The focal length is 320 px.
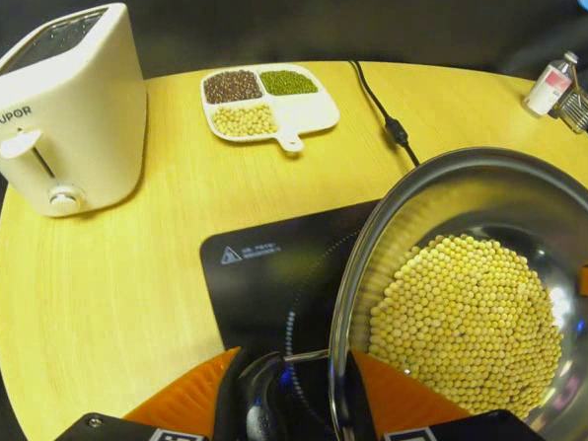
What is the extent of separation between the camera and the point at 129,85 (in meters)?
0.249

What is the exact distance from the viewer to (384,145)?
13.81 inches

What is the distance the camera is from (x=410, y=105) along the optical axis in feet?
1.342

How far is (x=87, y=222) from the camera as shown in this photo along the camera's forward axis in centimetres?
24.3

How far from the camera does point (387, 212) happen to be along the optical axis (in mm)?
148

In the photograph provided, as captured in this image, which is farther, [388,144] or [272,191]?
[388,144]

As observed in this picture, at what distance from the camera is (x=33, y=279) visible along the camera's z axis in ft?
0.658

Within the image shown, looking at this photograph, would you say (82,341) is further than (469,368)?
Yes

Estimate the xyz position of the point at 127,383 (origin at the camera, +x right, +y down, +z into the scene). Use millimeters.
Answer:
(-122, 137, 180)

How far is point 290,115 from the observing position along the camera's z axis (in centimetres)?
34.0

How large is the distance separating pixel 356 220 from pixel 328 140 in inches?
5.96

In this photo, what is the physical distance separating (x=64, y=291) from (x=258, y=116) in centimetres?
27.9

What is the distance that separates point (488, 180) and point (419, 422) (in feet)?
0.569

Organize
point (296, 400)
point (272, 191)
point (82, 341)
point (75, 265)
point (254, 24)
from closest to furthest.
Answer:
point (296, 400) < point (82, 341) < point (75, 265) < point (272, 191) < point (254, 24)

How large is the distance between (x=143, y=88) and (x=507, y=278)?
43.2 cm

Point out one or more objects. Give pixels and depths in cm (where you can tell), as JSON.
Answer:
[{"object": "black induction cooktop", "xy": [263, 266], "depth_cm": 20.1}, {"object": "power cord", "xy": [390, 121]}, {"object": "steel pot", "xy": [530, 222], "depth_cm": 19.8}, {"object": "cream toaster", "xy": [61, 113], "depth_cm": 15.0}]

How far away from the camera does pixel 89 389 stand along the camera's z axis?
0.547 feet

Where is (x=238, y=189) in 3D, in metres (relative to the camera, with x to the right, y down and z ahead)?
(-0.052, -0.032, 0.288)
